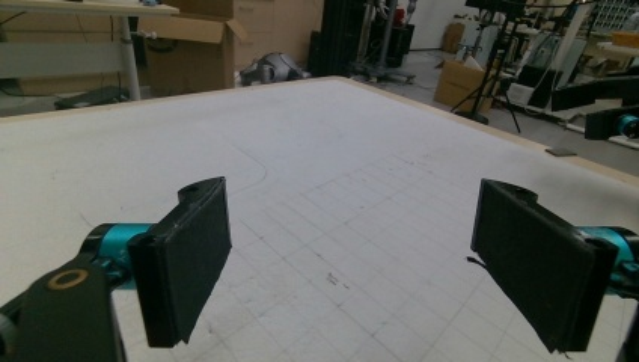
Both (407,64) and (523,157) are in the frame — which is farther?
(407,64)

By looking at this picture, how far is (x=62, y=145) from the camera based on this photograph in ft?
0.97

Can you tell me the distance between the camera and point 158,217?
22.7 centimetres

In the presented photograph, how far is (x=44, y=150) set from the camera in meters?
0.29

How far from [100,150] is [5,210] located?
9.5cm

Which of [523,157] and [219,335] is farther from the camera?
[523,157]

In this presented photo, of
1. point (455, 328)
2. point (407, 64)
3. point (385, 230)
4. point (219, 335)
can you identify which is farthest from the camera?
point (407, 64)

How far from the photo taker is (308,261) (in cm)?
20.9

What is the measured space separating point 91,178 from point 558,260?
11.74 inches

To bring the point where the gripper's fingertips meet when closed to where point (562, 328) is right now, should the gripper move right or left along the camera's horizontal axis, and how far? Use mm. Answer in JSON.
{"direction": "right", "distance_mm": 39}

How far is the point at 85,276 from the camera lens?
0.198 ft

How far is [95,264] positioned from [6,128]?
1.179 feet

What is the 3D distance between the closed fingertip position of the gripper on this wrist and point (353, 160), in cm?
23.0

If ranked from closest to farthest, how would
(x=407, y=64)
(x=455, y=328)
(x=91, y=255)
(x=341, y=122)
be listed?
(x=91, y=255), (x=455, y=328), (x=341, y=122), (x=407, y=64)

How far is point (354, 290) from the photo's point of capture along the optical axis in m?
0.19

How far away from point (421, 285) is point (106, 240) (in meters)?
0.18

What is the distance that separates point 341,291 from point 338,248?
37 millimetres

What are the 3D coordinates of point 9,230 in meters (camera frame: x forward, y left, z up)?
(0.200, 0.191, -0.030)

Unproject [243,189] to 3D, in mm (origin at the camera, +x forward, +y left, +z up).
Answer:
(270, 63, -7)

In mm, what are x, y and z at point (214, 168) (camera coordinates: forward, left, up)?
(294, 95, 11)

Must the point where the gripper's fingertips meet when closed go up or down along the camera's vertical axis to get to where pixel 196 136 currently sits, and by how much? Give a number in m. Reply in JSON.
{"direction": "up", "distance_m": 0.054}

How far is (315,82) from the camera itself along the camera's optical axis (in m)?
0.60

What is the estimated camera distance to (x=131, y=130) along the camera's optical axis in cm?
33.9

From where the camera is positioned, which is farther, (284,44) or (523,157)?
(284,44)

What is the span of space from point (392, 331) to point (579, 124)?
3.54 meters

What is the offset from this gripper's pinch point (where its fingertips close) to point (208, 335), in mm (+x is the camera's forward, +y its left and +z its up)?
(45, 64, -68)

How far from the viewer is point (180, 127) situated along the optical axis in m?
0.36
